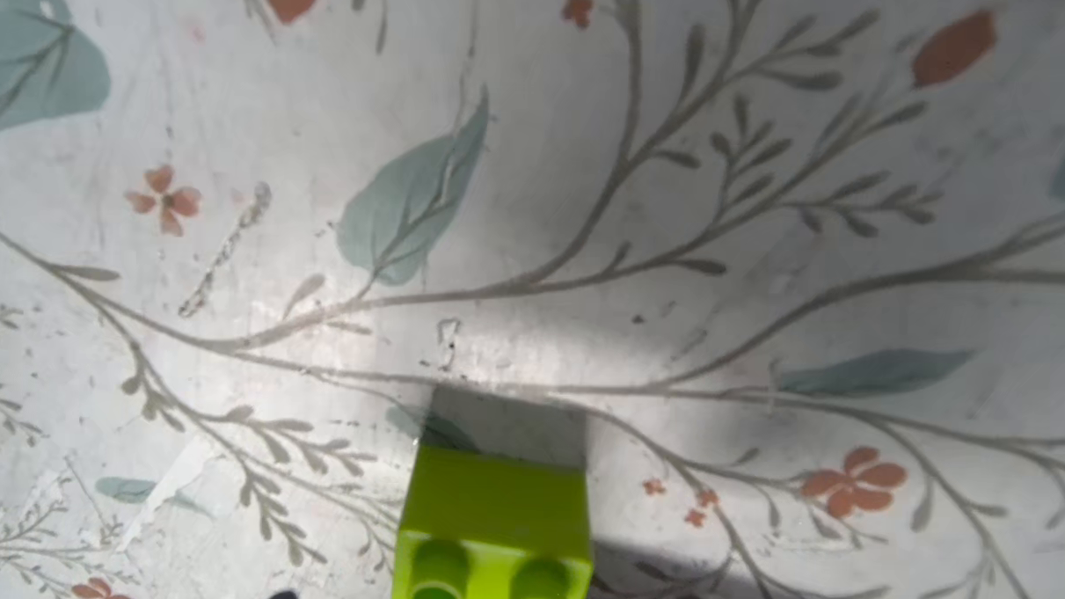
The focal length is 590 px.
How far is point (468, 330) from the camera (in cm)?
9.9
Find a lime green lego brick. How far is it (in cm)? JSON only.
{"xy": [494, 566], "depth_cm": 9.5}
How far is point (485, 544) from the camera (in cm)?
9.3
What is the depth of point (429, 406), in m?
0.107
